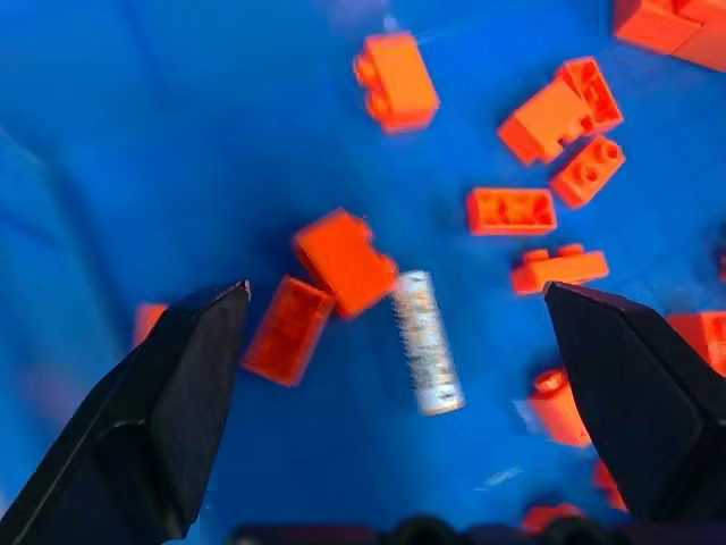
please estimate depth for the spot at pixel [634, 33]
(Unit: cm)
20.0cm
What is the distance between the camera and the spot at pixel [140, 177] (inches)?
5.7in
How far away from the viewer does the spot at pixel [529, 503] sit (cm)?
14.8cm
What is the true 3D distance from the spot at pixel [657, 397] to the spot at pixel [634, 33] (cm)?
20.2cm
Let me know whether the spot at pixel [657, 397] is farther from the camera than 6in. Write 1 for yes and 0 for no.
0
